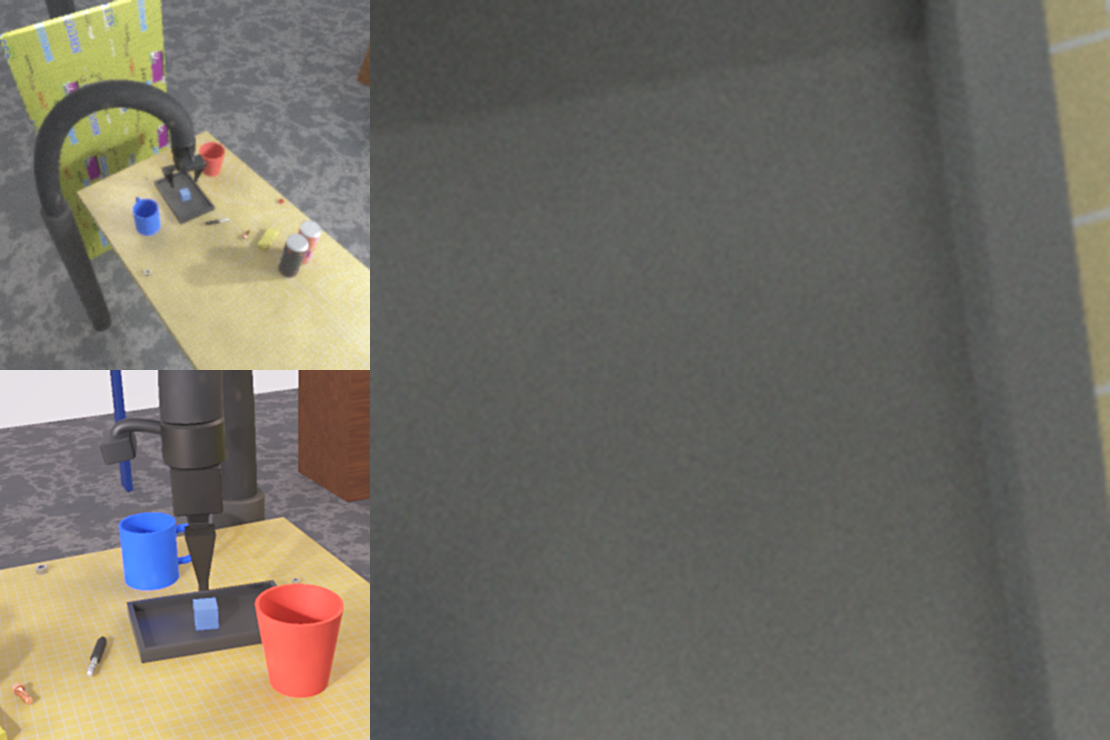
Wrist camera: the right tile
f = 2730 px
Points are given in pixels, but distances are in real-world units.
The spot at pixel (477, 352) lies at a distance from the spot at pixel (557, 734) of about 3.1 cm.
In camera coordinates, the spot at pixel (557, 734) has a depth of 21.6 cm.
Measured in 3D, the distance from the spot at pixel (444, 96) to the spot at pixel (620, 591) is 4.1 cm.
